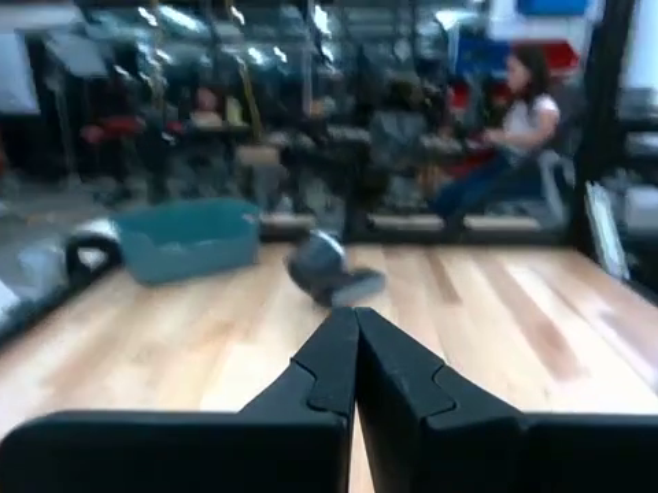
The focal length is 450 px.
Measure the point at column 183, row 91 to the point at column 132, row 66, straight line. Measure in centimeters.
Around 58.4cm.
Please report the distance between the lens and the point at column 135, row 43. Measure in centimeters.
Around 399.1cm.
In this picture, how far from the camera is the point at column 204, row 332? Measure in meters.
Around 0.486m.
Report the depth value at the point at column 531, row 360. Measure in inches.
Around 17.1in.
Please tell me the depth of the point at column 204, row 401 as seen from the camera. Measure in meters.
Around 0.374m.
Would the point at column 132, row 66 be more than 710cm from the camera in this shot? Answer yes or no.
No.
